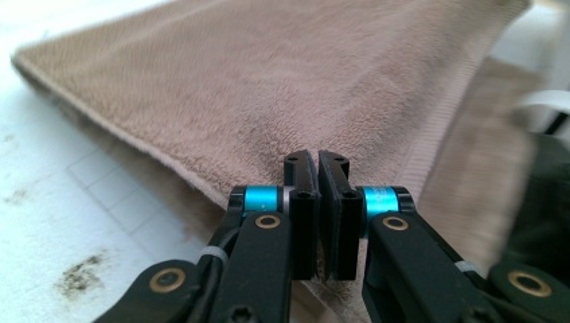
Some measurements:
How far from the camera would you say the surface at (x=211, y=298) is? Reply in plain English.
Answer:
0.057 m from the camera.
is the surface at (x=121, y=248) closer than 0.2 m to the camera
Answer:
Yep
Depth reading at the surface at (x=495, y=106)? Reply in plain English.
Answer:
Somewhere near 0.271 m.
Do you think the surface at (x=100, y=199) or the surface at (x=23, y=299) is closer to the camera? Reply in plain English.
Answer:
The nearer one is the surface at (x=23, y=299).
